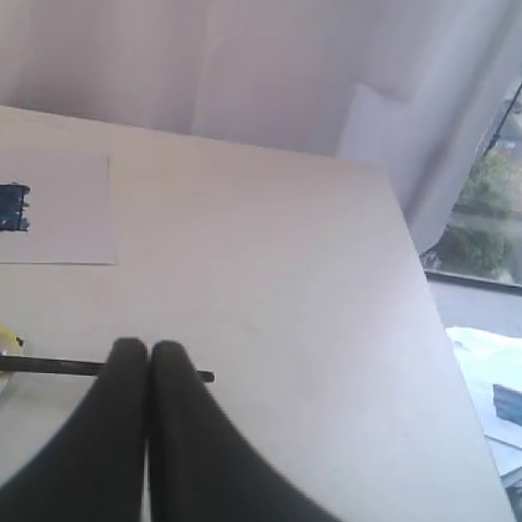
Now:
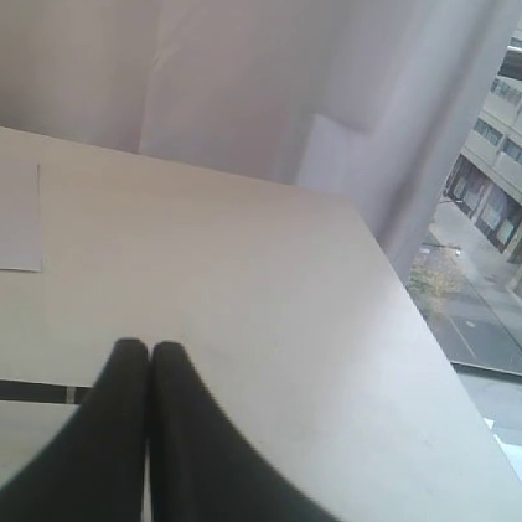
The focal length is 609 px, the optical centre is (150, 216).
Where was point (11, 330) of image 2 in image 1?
[98, 315]
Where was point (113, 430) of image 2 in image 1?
on the gripper
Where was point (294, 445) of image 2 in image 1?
[310, 401]
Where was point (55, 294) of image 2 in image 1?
[128, 282]
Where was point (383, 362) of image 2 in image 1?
[392, 328]
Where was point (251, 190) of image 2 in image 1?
[294, 163]
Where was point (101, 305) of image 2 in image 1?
[164, 289]
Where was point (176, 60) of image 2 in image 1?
[223, 51]
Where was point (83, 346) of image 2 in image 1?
[152, 326]
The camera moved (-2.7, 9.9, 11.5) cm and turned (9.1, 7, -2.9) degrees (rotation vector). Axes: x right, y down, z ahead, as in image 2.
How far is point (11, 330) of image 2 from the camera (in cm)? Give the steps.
Same point in image 1: (98, 315)
Lens distortion: small
Without the rotation = (98, 315) rotated by (-9.1, -7, 2.9) degrees = (10, 416)
Shift in y = 416 - 330 = 86 px
Pixels from centre = 416 - 216 = 200 px
Depth = (focal length × move down - pixels from centre × move ahead) / shift = (609 × 9.9 - 200 × 11.5) / 86 = (6029.1 - 2300) / 86 = 3729.1 / 86 = 43.4 cm
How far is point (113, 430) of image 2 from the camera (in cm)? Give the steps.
Same point in image 1: it moves with the camera, so can't triangulate
Depth ≈ 7.8 cm
